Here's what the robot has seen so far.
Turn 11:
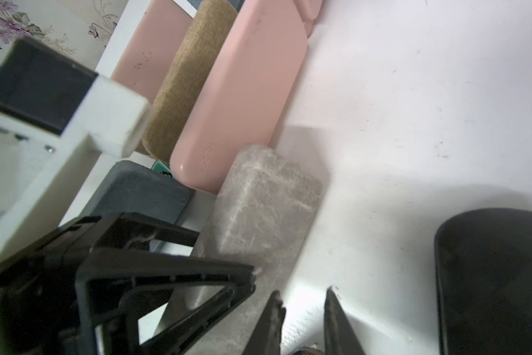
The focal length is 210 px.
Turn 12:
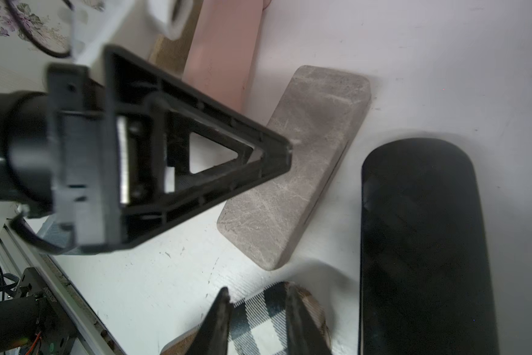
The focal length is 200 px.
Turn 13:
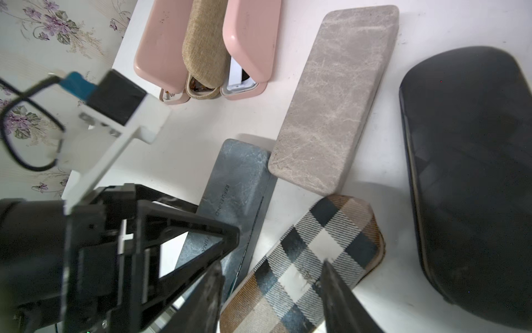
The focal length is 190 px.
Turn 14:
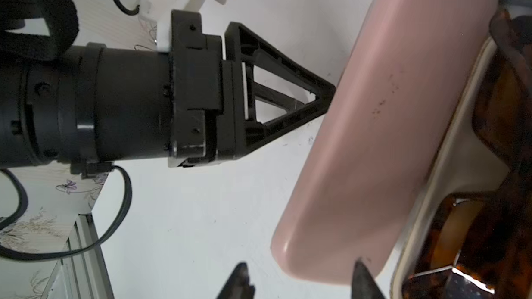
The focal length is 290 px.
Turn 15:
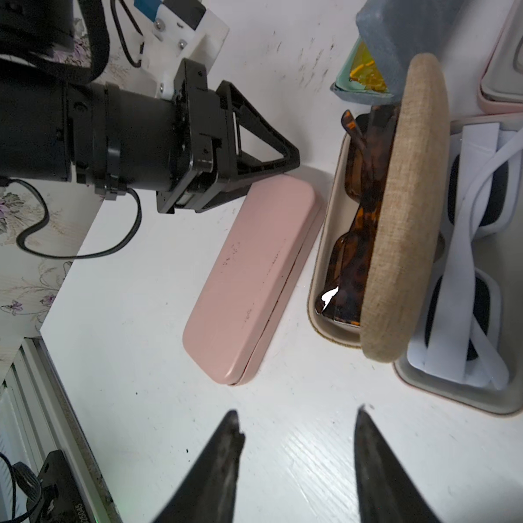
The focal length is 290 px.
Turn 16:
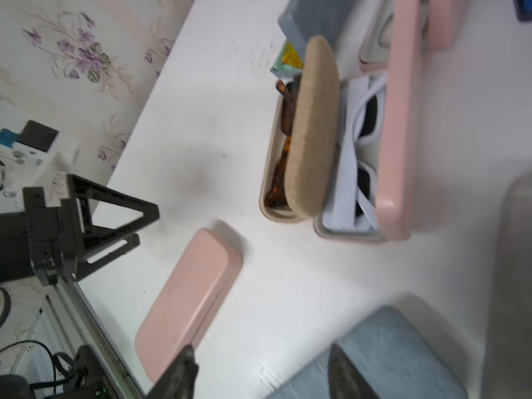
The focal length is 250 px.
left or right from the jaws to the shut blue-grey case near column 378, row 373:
right
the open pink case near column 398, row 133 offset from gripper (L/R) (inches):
right: 3.5
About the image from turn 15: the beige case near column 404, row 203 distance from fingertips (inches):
4.1
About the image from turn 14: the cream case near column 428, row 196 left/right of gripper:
right
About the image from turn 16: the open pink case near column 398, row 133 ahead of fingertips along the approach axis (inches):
3.9
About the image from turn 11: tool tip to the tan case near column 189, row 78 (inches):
7.8
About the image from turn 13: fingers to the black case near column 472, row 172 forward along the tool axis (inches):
1.3
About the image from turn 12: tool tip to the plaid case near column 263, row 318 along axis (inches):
0.9
